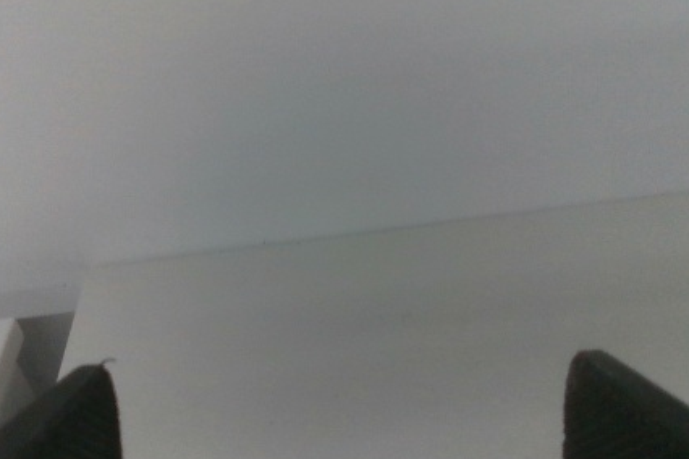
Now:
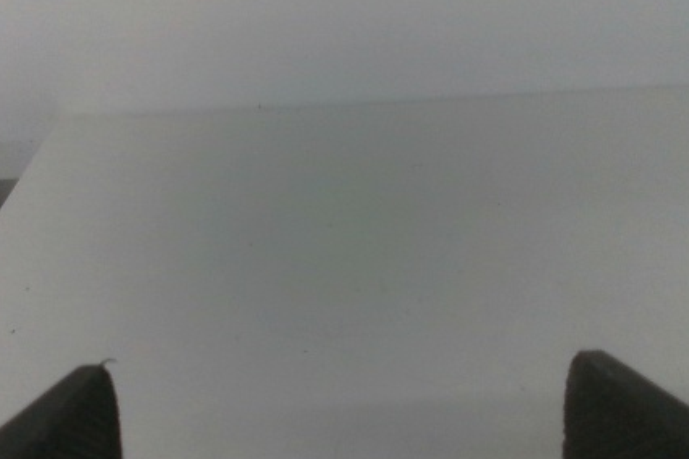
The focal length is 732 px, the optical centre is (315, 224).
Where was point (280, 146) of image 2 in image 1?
[288, 291]
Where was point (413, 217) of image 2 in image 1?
[407, 377]
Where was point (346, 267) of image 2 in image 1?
[355, 441]
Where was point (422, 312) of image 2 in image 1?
out of view
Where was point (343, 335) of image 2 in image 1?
out of view
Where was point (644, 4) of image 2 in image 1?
[601, 135]
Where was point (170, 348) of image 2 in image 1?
out of view
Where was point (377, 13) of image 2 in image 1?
[364, 163]
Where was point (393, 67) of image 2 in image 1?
[382, 201]
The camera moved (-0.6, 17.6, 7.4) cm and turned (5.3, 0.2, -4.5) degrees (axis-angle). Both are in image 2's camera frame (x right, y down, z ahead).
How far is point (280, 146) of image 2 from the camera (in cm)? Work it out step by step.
Same point in image 1: (288, 291)
Lens distortion: small
With the camera's turn undone = (288, 291) rotated by (-5.3, -0.2, 4.5) degrees = (277, 358)
Disparity in y = 358 - 146 = 212 px
Pixels from centre = 358 - 224 = 134 px
Depth = (focal length · move down - pixels from centre · move ahead) / disparity = (732 · 17.6 - 134 · 7.4) / 212 = (12883.2 - 991.6) / 212 = 11891.6 / 212 = 56.1 cm
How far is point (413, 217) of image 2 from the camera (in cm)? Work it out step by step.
Same point in image 1: (407, 377)
Lens distortion: small
With the camera's turn undone = (407, 377) rotated by (-5.3, -0.2, 4.5) degrees = (391, 456)
Disparity in y = 456 - 217 = 239 px
Pixels from centre = 456 - 224 = 232 px
Depth = (focal length · move down - pixels from centre · move ahead) / disparity = (732 · 17.6 - 232 · 7.4) / 239 = (12883.2 - 1716.8) / 239 = 11166.4 / 239 = 46.7 cm
